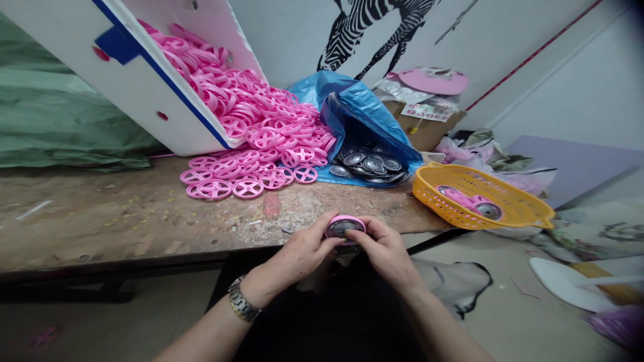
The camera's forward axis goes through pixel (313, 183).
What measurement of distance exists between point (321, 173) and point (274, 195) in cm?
15.5

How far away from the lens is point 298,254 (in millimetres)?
206

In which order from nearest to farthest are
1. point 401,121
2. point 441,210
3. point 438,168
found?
point 441,210
point 438,168
point 401,121

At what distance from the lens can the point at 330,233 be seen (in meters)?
0.256

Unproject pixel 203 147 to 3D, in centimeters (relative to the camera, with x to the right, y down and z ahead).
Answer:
(-27.3, -11.8, 39.8)

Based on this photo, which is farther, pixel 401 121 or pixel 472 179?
pixel 401 121

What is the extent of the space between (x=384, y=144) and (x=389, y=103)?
67.7 centimetres

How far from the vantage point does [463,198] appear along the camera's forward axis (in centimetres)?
40.0

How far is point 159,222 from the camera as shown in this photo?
286mm

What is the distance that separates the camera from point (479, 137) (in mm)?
1439

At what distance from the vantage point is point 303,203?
36.5 cm

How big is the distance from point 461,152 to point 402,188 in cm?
103.6

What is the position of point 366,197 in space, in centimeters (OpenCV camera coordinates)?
(13.8, 4.7, 41.0)

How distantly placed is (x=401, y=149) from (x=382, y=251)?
376mm

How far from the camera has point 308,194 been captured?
0.392m

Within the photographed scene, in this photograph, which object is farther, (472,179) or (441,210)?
(472,179)

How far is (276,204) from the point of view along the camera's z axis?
1.165ft

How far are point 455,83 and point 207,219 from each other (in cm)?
141.3

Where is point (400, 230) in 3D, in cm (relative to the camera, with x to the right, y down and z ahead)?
(18.6, 13.1, 33.8)

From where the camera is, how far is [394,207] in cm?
39.1

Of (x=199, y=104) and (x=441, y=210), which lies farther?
(x=441, y=210)

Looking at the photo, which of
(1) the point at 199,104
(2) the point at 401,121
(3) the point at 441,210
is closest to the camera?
(1) the point at 199,104

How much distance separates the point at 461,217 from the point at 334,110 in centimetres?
42.4
